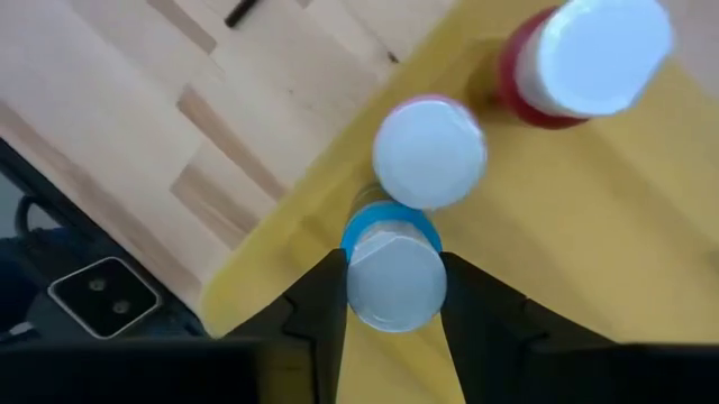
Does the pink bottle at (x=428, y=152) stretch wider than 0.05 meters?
no

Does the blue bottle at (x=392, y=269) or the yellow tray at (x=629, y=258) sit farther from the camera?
yellow tray

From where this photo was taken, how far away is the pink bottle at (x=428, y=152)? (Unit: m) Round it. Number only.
0.09

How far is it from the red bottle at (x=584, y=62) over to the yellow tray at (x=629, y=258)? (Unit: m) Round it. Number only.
0.15

